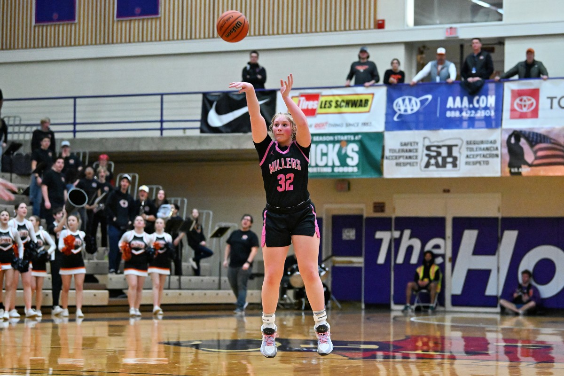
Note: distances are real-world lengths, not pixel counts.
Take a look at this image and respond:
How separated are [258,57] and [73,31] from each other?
7.16 meters

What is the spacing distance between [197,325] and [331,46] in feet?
37.9

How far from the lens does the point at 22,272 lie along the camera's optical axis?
13.4 meters

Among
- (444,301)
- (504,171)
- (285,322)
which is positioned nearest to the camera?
(285,322)

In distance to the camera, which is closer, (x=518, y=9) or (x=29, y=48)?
(x=518, y=9)

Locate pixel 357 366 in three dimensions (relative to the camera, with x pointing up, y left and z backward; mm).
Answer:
(-1589, -672, -7035)

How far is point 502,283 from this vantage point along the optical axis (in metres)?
20.5

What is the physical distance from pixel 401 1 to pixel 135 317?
11643 millimetres

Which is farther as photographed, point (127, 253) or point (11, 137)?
point (11, 137)

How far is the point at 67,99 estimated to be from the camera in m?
24.0

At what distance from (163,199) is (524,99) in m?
8.54

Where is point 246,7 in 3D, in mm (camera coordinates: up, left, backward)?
(5196, 1036, -22766)

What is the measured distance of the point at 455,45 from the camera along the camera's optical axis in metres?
21.5

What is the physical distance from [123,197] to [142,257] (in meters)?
2.85

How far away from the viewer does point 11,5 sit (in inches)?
977

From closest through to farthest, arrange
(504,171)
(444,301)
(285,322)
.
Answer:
(285,322) < (504,171) < (444,301)

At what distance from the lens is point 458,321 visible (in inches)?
619

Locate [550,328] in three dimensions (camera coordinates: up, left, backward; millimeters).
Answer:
(-2426, -4621, -13609)

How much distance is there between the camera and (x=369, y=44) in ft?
70.6

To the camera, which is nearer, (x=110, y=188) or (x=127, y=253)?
(x=127, y=253)

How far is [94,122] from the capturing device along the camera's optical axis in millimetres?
23062

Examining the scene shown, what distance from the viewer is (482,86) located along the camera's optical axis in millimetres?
17859

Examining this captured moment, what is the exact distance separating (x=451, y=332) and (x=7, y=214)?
7447mm
